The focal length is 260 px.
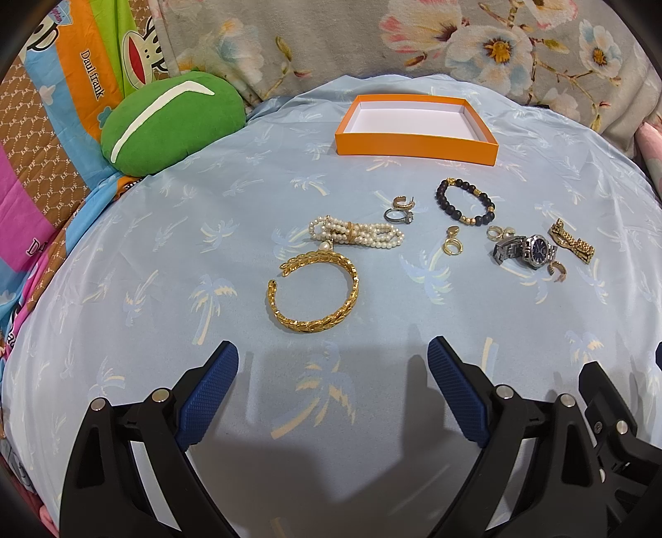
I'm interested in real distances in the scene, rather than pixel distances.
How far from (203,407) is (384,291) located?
4.68 inches

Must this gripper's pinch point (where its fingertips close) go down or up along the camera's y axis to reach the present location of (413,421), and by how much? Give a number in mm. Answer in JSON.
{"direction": "down", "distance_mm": 38}

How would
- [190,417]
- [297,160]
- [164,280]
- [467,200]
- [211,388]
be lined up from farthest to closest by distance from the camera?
[297,160] > [467,200] > [164,280] > [211,388] > [190,417]

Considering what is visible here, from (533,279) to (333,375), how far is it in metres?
0.154

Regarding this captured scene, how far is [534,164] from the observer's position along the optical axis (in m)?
0.253

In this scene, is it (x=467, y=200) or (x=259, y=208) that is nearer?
(x=467, y=200)

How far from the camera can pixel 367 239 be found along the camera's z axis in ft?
0.585

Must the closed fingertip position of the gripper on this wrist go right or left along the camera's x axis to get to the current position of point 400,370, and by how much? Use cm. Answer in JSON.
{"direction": "right", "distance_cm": 3.6}

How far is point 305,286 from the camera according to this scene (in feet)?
0.546

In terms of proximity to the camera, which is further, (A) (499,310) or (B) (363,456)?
(A) (499,310)

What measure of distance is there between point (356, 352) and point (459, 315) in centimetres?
6.4

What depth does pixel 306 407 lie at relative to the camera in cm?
11.3

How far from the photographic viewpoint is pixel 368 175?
258mm

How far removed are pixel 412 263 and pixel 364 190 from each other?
0.103m

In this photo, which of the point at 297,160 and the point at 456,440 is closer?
the point at 456,440

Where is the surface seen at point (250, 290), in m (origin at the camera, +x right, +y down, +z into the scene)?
(-0.056, 0.015, 0.170)

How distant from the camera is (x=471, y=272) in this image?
0.155 m

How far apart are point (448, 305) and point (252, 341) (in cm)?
11.9

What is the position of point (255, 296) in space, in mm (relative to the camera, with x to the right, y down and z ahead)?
(-51, 19, 165)

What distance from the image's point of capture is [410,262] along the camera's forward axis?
0.552ft

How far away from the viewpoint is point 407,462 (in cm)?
8.7

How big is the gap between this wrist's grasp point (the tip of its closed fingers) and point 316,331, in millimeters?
13

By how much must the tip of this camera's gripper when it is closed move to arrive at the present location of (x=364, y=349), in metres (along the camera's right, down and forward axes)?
(0.018, 0.009, 0.001)

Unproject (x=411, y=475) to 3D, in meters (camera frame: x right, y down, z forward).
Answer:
(0.036, 0.093, 0.082)

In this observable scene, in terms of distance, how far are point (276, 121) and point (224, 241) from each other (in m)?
0.347

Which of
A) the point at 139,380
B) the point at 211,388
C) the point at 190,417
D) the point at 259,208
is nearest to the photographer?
the point at 190,417

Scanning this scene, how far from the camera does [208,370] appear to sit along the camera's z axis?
8.6 centimetres
